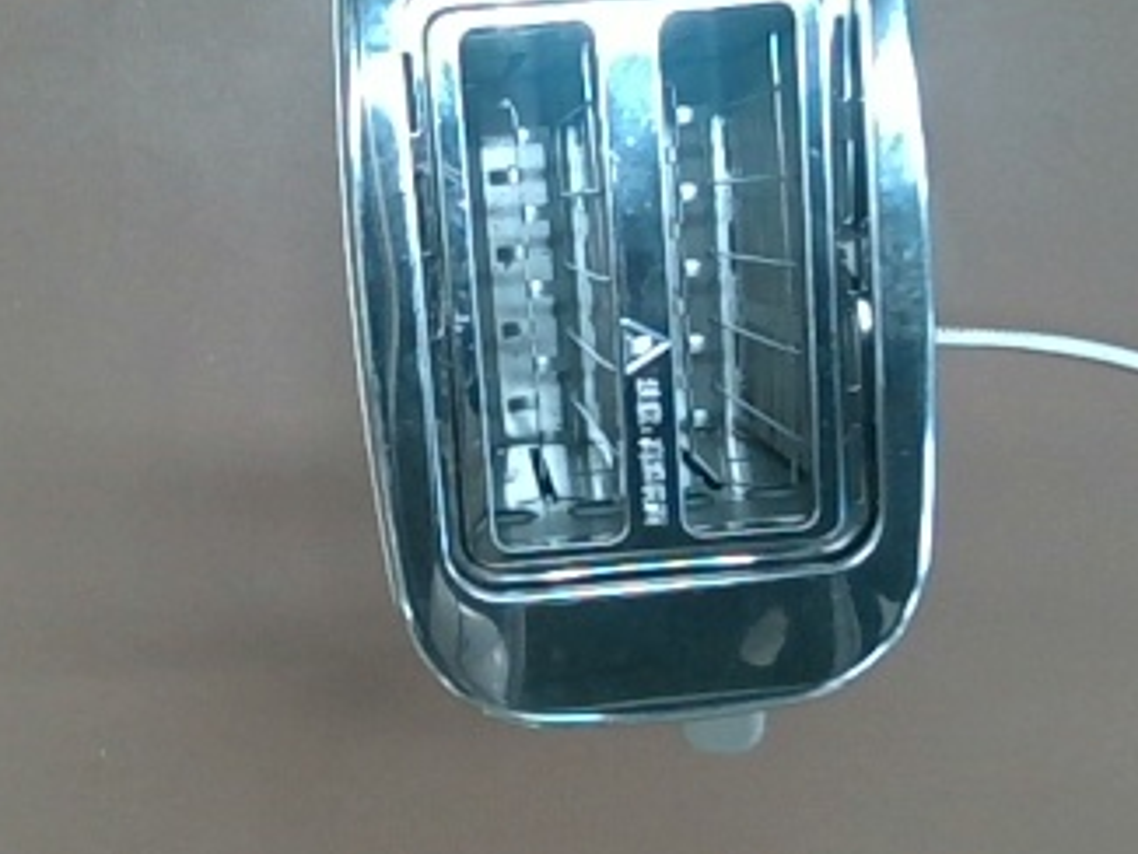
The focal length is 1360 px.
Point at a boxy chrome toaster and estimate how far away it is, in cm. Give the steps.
Pixel: (635, 159)
Endpoints: (350, 278), (926, 234)
Span in the image = √((926 - 350)² + (278 - 234)²) = 578 px
Real span ≈ 15.4 cm
Depth = focal length · real span / span in the image = 1360 · 15.4 / 578 = 36.2 cm
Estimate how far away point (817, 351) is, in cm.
37.7
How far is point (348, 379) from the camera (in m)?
0.549
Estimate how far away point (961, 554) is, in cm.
55.7
